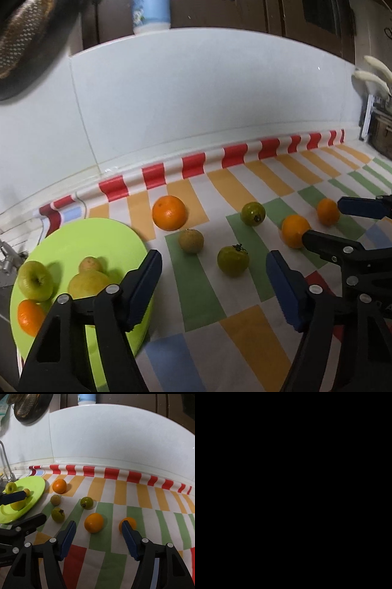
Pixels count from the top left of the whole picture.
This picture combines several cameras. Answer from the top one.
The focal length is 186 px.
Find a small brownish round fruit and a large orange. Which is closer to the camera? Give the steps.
Small brownish round fruit: pixel (191, 241), depth ≈ 18.0 cm
Large orange: pixel (169, 212), depth ≈ 20.2 cm
Comparison: 18.0 < 20.2
Closer: small brownish round fruit
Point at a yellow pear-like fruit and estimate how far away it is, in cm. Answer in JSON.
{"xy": [87, 285], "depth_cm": 11.1}
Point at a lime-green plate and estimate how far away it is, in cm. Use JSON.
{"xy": [101, 238], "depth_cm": 19.5}
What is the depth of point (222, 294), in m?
0.153
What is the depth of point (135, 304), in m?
0.070
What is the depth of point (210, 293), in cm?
15.4
